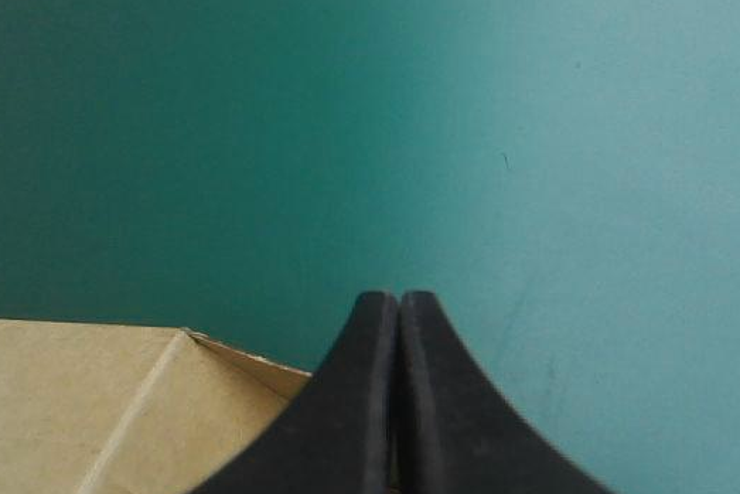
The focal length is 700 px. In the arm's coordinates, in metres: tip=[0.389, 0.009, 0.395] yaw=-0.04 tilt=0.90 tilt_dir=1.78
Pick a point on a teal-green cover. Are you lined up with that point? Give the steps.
Teal-green cover: pixel (570, 130)
Spot straight below the gripper: (550, 485)
Error right in the image ~ 0.034 m
Error up in the image ~ 0.221 m
Image right, in the arm's axes = (cos(yaw), sin(yaw)) = (cos(-0.04), sin(-0.04)) = (0.999, -0.040)
Image up, in the arm's axes = (-sin(yaw), cos(yaw)) = (0.040, 0.999)
Move = error right * image right + error up * image up = 0.034 * (0.999, -0.040) + 0.221 * (0.040, 0.999) = (0.043, 0.219) m
Goal = tip + move = (0.389, 0.009) + (0.043, 0.219) = (0.432, 0.228) m
Length of the move = sqrt(0.043**2 + 0.219**2) = 0.223 m
Lined up (within 0.02 m)? 0.223 >= 0.02, so no
